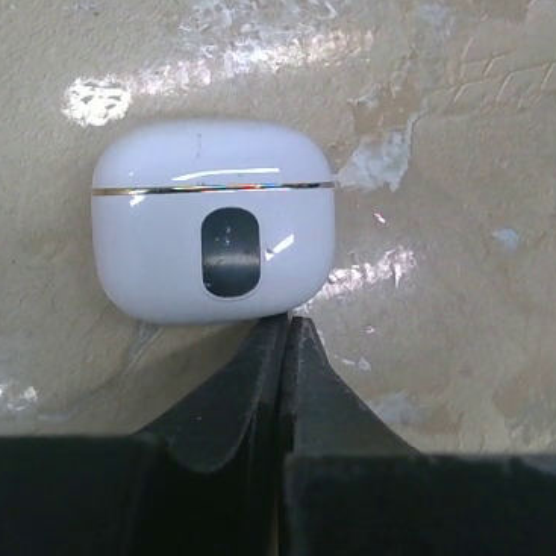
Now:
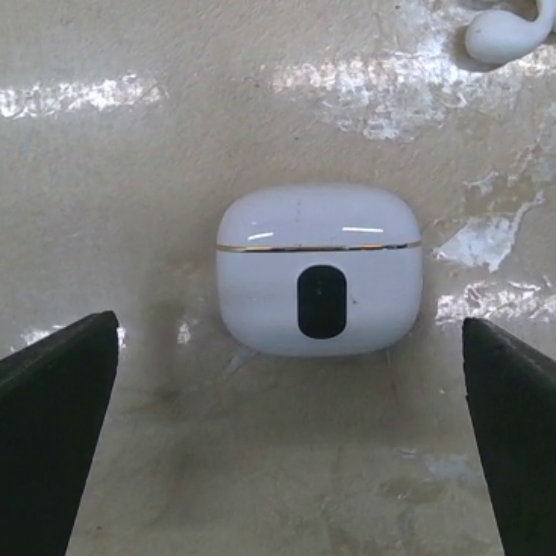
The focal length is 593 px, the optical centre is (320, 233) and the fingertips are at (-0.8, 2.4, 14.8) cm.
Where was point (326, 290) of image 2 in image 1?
[235, 238]
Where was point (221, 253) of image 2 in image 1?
[100, 199]
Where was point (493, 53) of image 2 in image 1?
out of view
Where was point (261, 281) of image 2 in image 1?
[155, 229]
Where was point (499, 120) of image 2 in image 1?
[371, 28]
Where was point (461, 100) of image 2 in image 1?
[330, 11]
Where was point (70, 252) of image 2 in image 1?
out of view
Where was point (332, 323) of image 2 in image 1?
[244, 277]
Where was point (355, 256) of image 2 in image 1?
[266, 196]
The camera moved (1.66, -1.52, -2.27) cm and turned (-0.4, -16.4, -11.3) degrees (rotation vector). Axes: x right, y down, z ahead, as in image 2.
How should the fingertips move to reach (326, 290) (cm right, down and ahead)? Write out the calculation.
Same point in image 1: (235, 238)
Lens distortion: small
Without the rotation = (235, 238) rotated by (0.4, 16.4, 11.3) degrees = (406, 234)
Disparity in x = 406 − 326 = 80 px
Pixels from centre = 406 − 320 = 86 px
Depth = (focal length × move right − pixels from centre × move ahead) / disparity = (593 × 1.66 − 86 × (-2.27)) / 80 = (984.38 − (-195.22)) / 80 = 1179.6 / 80 = 14.7 cm
Right of the camera = (x − centre x) × depth / focal length = (326 − 320) × 14.7 / 593 = 0.1 cm
Down from the camera = (y − centre y) × depth / focal length = (290 − 233) × 14.7 / 593 = 1.4 cm
Offset = (right, down, depth) − fingertips = (0.1, 1.4, 14.7) − (-0.8, 2.4, 14.8) = (0.9, -1.0, -0.1) cm
Would the fingertips close on that exact spot? maybe
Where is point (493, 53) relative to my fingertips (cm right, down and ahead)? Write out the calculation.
Same point in image 1: out of view, so can't triangulate
Depth ≈ 15.3 cm
Right of the camera = (x − centre x) × depth / focal length = (493 − 320) × 15.3 / 593 = 4.5 cm
Down from the camera = (y − centre y) × depth / focal length = (53 − 233) × 15.3 / 593 = -4.6 cm
Offset = (right, down, depth) − fingertips = (4.5, -4.6, 15.3) − (-0.8, 2.4, 14.8) = (5.3, -7.0, 0.5) cm
Would the fingertips close on that exact spot? no
